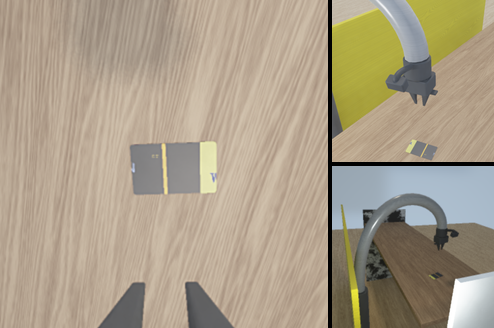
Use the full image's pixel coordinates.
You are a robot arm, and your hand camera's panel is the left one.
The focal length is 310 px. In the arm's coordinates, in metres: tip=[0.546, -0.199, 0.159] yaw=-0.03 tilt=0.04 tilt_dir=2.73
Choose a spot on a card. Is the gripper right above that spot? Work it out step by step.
Card: pixel (174, 167)
Spot straight below the gripper: (171, 162)
Offset right in the image ≈ 0.003 m
Offset up in the image ≈ -0.005 m
Image right, in the arm's axes = (cos(yaw), sin(yaw)) = (cos(-0.03), sin(-0.03)) = (1.000, -0.030)
Image up, in the arm's axes = (-sin(yaw), cos(yaw)) = (0.030, 1.000)
Move = offset right × image right + offset up × image up = 0.003 × (1.000, -0.030) + (-0.005) × (0.030, 1.000) = (0.003, -0.005) m
Goal = tip + move = (0.546, -0.199) + (0.003, -0.005) = (0.549, -0.204) m
Distance to move = √(0.003² + (-0.005)²) = 0.006 m
Lined up (within 0.02 m)? 0.006 < 0.02, so yes
